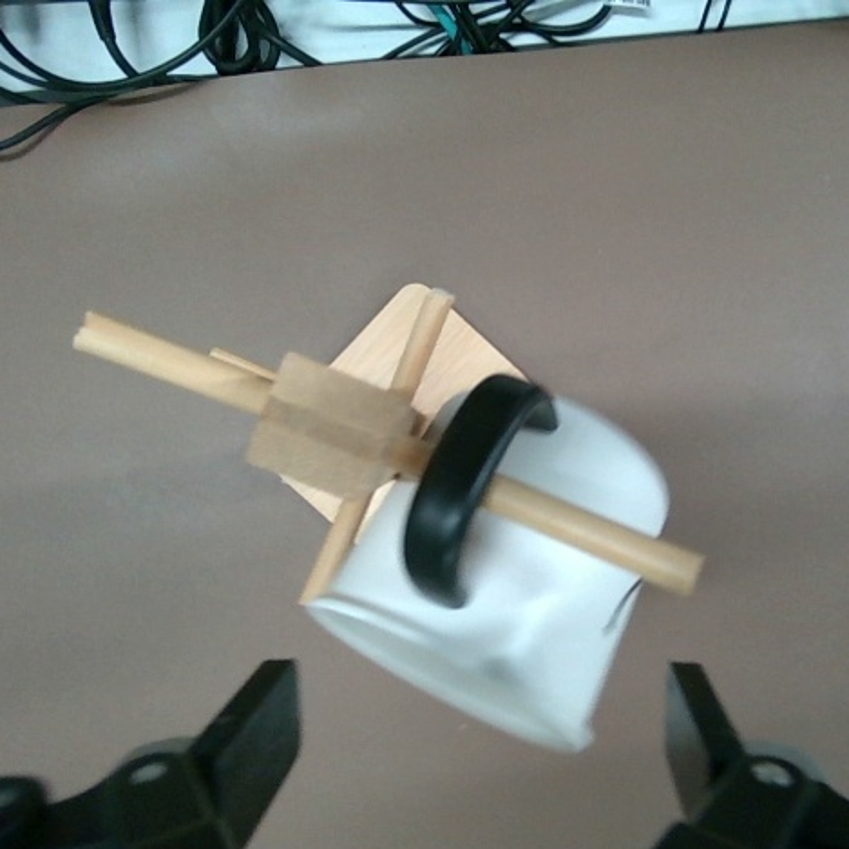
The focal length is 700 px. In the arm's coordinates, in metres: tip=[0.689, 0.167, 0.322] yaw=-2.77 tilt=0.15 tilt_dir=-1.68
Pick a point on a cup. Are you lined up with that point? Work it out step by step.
Cup: pixel (522, 614)
Where the gripper would land: (482, 675)
Error right in the image ≈ 0.012 m
Error up in the image ≈ 0.016 m
Image right, in the arm's axes = (cos(yaw), sin(yaw)) = (cos(-2.77), sin(-2.77)) = (-0.932, -0.363)
Image up, in the arm's axes = (-sin(yaw), cos(yaw)) = (0.363, -0.932)
Move = error right × image right + error up × image up = 0.012 × (-0.932, -0.363) + 0.016 × (0.363, -0.932) = (-0.005, -0.019) m
Target = tip + move = (0.689, 0.167) + (-0.005, -0.019) = (0.684, 0.148) m
Distance to move = √((-0.005)² + (-0.019)²) = 0.01965 m
Lined up (within 0.02 m)? 0.01965 < 0.02, so yes
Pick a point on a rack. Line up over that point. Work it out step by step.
Rack: pixel (332, 437)
Where the gripper would land: (482, 675)
Error right in the image ≈ -0.031 m
Error up in the image ≈ 0.063 m
Image right, in the arm's axes = (cos(yaw), sin(yaw)) = (cos(-2.77), sin(-2.77)) = (-0.932, -0.363)
Image up, in the arm's axes = (-sin(yaw), cos(yaw)) = (0.363, -0.932)
Move = error right × image right + error up × image up = -0.031 × (-0.932, -0.363) + 0.063 × (0.363, -0.932) = (0.052, -0.047) m
Target = tip + move = (0.689, 0.167) + (0.052, -0.047) = (0.741, 0.120) m
Distance to move = √(0.052² + (-0.047)²) = 0.070 m
Lined up already (within 0.02 m)? 0.070 ≥ 0.02, so no
